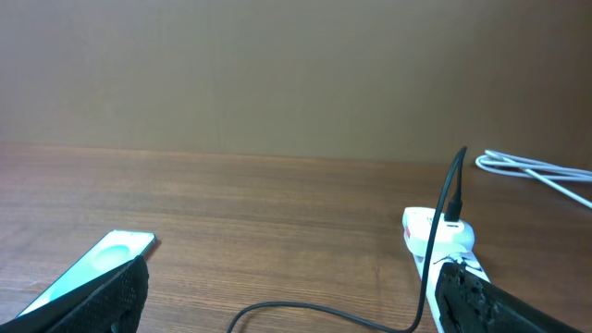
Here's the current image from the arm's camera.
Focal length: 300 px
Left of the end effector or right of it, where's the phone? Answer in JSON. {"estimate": "left"}
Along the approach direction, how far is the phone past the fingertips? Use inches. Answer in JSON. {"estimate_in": 8.9}
